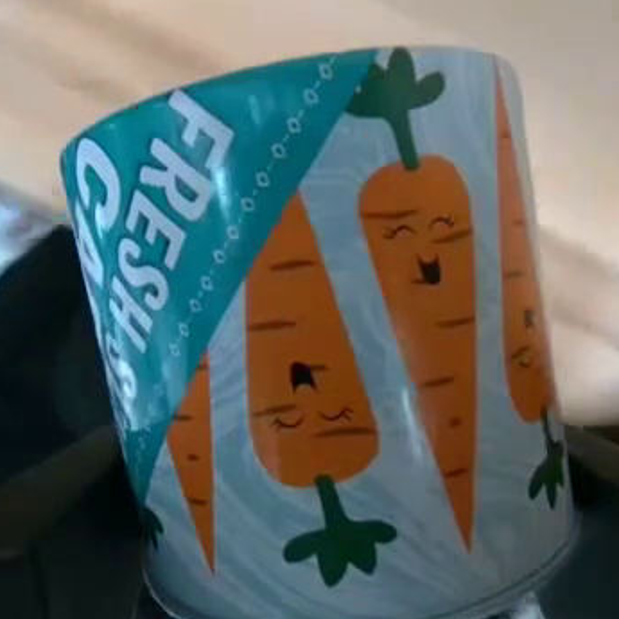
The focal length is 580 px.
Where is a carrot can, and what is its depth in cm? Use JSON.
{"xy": [300, 194], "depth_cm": 5.8}
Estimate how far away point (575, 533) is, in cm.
7.4
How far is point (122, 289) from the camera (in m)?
0.067
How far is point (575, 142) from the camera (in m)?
0.141
